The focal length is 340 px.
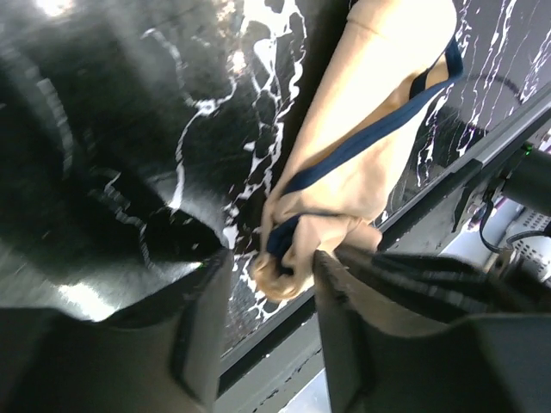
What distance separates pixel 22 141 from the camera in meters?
0.080

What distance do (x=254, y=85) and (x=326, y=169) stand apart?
0.153 ft

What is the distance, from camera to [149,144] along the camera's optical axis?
0.101 meters

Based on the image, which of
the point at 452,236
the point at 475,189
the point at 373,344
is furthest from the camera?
the point at 452,236

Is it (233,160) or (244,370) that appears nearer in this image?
(233,160)

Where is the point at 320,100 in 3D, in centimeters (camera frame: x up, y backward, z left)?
(4.3, -13.1, -1.7)

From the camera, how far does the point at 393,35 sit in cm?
12.3

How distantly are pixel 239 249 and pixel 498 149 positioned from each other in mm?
326

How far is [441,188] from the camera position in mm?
322

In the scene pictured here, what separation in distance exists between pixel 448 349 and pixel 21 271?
110 millimetres

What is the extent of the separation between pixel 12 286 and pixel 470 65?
260 millimetres

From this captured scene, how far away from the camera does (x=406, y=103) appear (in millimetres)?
150

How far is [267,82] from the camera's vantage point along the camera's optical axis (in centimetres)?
11.7

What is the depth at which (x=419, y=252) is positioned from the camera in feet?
1.150

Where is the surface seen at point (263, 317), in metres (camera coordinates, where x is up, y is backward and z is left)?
(-0.067, -0.208, 0.009)

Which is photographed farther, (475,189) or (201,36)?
(475,189)

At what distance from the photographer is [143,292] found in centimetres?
13.1

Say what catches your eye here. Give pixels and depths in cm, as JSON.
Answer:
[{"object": "beige underwear", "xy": [362, 112], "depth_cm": 13.9}]
